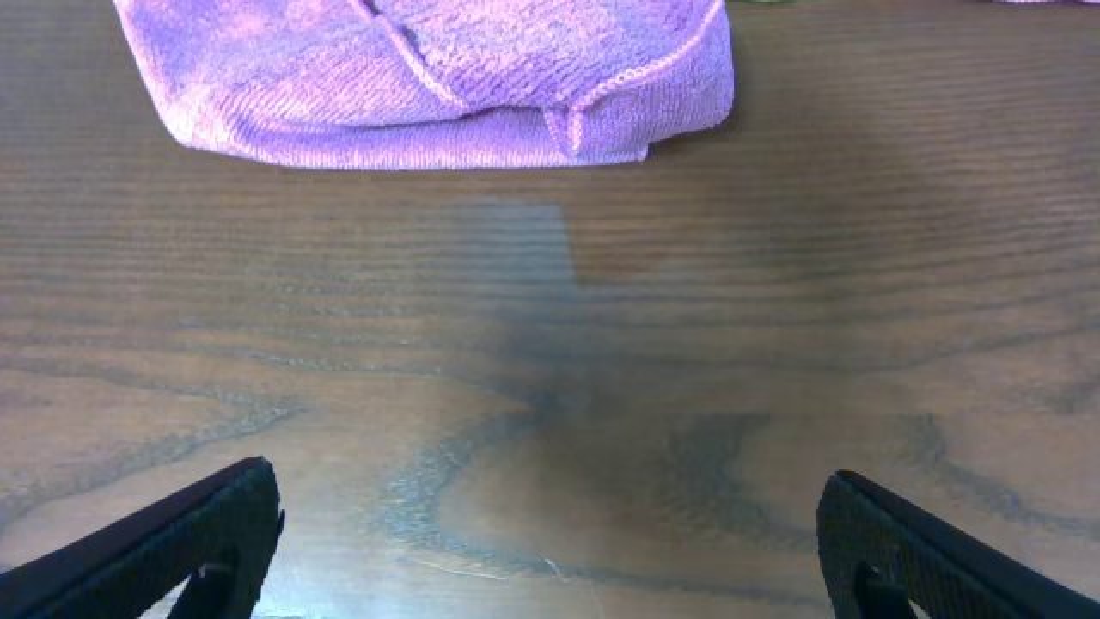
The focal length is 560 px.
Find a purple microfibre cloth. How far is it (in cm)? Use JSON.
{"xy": [387, 85], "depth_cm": 18.5}
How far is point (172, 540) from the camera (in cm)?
7.0
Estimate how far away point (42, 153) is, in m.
0.217
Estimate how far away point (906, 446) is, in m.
0.182
